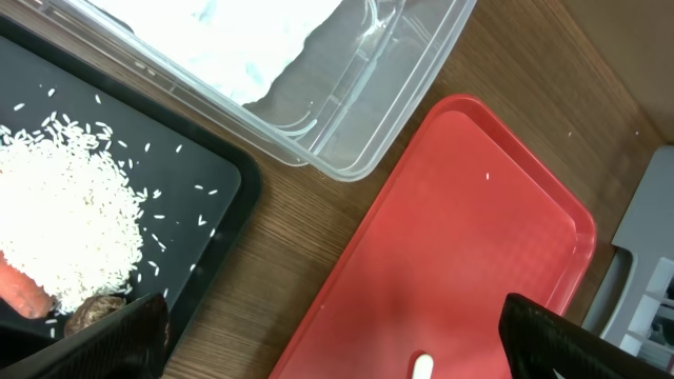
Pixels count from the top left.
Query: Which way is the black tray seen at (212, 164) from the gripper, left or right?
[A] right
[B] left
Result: B
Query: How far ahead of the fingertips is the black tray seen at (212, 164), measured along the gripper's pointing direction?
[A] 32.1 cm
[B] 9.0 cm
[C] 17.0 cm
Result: C
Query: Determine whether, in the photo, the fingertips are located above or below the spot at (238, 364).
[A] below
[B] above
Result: B
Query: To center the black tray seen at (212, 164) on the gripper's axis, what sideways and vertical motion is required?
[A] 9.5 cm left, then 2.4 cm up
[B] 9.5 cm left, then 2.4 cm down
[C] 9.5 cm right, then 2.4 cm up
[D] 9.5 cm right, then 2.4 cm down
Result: B
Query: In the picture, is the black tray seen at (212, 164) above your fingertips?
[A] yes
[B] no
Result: A
